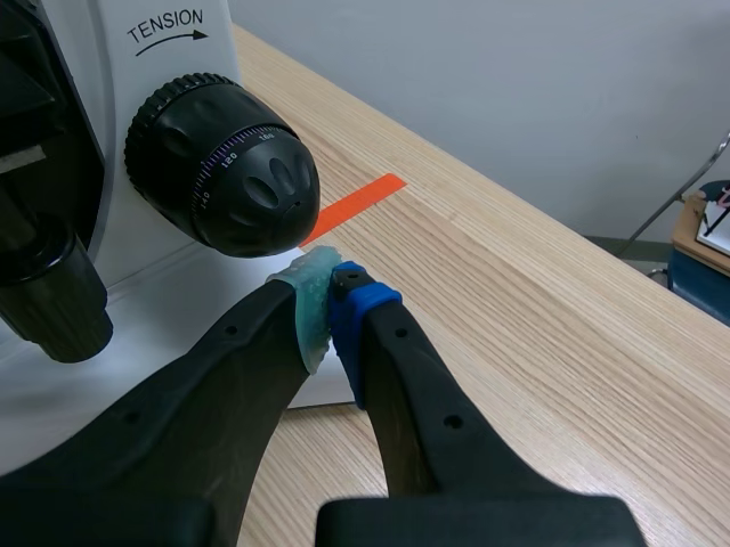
> Depth to point <297, 274>, please. [millimetres] Roughly is fine. Answer in JSON.
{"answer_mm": 115}
> Is point <584, 366> less than 100 mm out from the lens? Answer in JSON.
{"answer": false}
> From where the camera is, is point <245, 68> the more distant one compared to point <61, 194>? Answer in JSON.
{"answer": true}
> When you look at this picture and think about how far things are from the camera, which would you say is nearer, point <500, 37> or point <295, 442>? Answer in JSON.
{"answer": "point <295, 442>"}
> From this vantage point, how far off is point <560, 318> (millimetres)? Roughly is fine. Answer in JSON.
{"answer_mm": 315}
> What is the distance between point <295, 442> and point <560, 318>, measured point to point (millimetres)? Roughly is fine. Answer in JSON.
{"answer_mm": 200}
> Not the pixel distance, the real one: how far is point <584, 366> from point <297, 274> (millimetres)? Roughly is fine. Answer in JSON.
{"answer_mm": 244}
